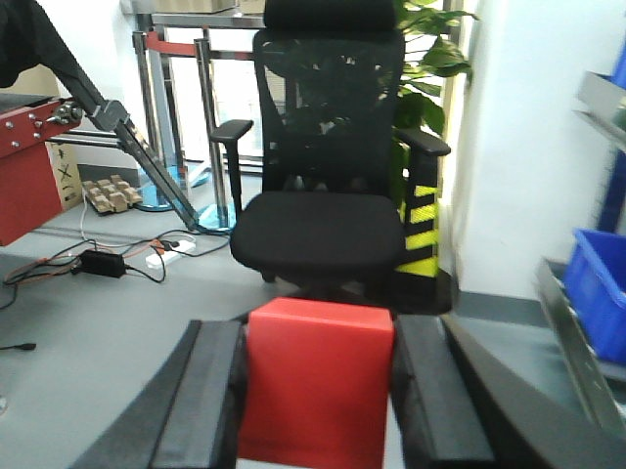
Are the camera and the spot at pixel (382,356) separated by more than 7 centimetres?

yes

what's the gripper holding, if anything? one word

Block

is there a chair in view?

Yes, a black one

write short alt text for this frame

A gripper holds a red block in front of a black office chair, with a robot arm and loose cables to the left.

